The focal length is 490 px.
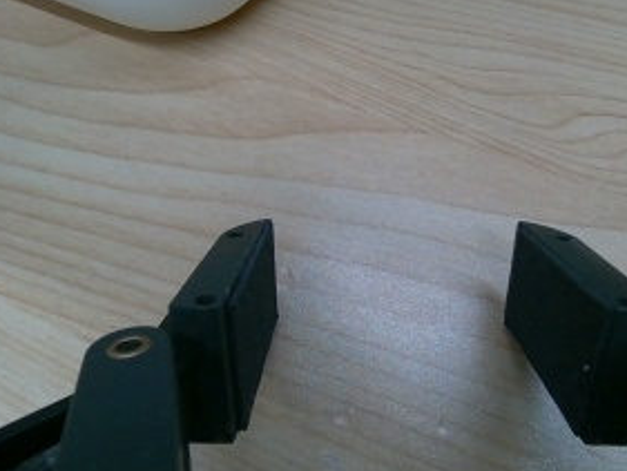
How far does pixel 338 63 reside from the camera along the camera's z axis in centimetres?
14.9

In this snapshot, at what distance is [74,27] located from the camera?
0.164 meters

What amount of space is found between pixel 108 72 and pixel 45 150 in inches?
1.25

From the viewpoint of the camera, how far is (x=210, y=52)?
6.08 inches

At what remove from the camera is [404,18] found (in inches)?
6.21

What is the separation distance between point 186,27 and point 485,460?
0.139 m

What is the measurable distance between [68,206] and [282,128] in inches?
2.31

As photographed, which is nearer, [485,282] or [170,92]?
[485,282]

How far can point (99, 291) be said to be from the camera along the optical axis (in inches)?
4.56

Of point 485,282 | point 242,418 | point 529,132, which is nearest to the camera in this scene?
point 242,418

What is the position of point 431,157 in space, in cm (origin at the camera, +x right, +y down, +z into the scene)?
(3.2, -2.1, 12.8)

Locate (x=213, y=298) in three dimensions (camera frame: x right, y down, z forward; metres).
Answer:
(-0.014, 0.009, 0.069)

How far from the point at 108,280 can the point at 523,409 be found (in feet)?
0.315

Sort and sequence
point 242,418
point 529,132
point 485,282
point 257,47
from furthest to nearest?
point 257,47 → point 529,132 → point 485,282 → point 242,418

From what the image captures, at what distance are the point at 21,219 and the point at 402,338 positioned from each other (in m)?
0.099

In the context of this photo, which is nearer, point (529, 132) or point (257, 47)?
point (529, 132)

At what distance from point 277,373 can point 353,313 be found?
21 millimetres

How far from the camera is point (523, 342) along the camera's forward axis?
0.316ft

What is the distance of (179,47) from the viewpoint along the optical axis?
0.514 ft

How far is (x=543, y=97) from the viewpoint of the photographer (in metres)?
0.137

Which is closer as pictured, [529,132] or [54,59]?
[529,132]

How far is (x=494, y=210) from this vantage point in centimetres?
11.8

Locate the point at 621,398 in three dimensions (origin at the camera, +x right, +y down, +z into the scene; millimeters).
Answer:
(44, 23, 65)
